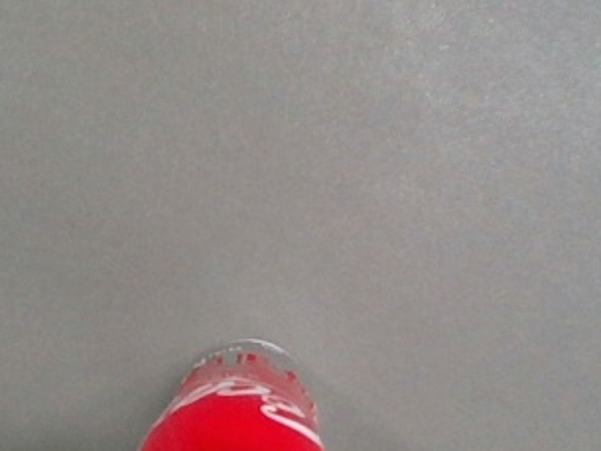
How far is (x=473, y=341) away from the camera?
29.7 cm

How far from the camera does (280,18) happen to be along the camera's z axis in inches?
11.59

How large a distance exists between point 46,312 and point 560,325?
20.0cm

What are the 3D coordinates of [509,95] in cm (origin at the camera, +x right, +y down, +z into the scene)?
(7.9, -4.9, 30.0)

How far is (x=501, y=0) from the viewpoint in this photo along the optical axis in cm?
30.0

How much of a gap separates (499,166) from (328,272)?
77mm

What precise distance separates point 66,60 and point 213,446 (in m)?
0.183

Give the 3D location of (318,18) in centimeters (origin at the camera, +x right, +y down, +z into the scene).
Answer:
(0.6, -7.7, 29.5)

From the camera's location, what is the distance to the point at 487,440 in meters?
0.297

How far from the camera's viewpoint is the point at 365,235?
295 mm

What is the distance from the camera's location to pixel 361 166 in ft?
0.970

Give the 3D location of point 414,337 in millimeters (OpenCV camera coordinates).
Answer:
(44, 44, 296)

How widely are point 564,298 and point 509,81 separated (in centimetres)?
8.6

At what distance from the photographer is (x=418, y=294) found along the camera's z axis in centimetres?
29.6

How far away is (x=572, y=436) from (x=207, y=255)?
0.160m

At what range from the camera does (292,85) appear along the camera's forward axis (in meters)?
0.294

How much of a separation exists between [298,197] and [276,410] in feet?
0.415

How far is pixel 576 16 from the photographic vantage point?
30.2 centimetres
